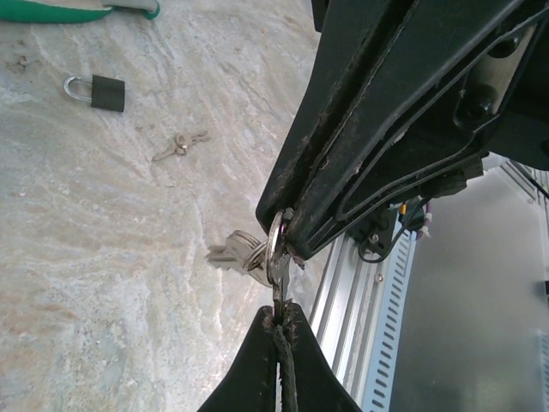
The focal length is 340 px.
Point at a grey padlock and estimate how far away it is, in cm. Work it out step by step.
Location: (107, 90)
Opposite edges: (91, 107), (97, 75)
Apparent size = √((97 − 91)² + (107 − 75)²) = 33 px
Real size ≈ 3.1 cm
Distance = focal length × real size ÷ apparent size = 340 × 3.1 ÷ 33 = 31.9 cm
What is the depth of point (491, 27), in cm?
6.2
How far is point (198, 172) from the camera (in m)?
0.346
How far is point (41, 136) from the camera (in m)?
0.281
